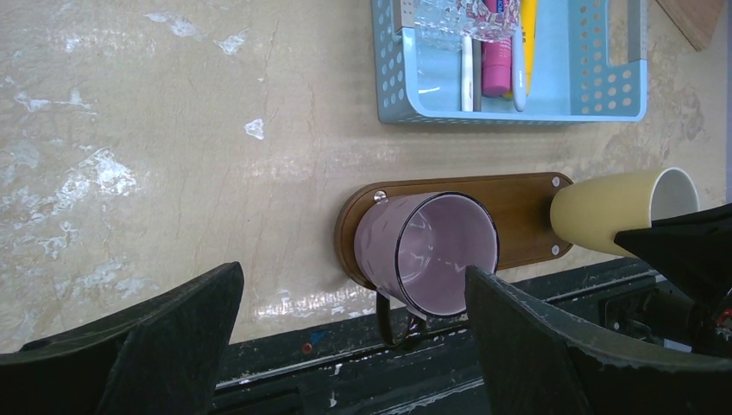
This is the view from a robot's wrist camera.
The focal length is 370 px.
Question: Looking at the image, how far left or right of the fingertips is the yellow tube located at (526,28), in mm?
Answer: right 170 mm

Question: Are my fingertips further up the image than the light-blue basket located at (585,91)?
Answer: no

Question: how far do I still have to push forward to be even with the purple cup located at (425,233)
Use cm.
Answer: about 13.2 cm

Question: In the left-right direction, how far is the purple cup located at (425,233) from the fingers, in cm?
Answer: right 5.8 cm

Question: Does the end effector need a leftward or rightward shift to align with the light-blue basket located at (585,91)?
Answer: right

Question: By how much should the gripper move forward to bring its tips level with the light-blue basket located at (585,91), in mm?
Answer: about 320 mm

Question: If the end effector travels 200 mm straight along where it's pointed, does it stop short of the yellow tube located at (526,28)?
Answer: yes

